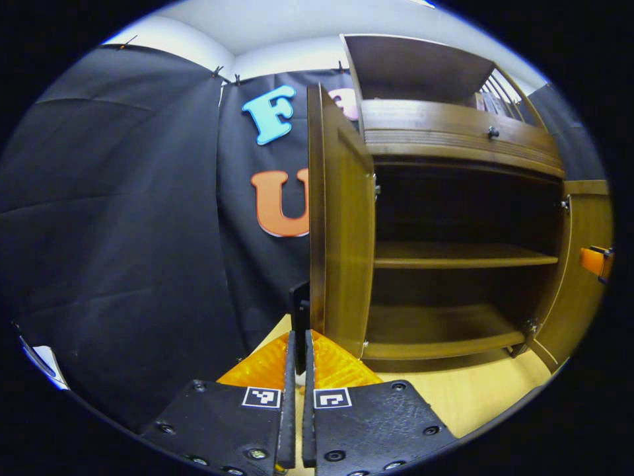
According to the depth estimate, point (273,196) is 768 mm from the camera.
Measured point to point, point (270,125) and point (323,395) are 913 mm apart.
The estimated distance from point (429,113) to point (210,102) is 806 mm.
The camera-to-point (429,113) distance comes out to 294 mm.
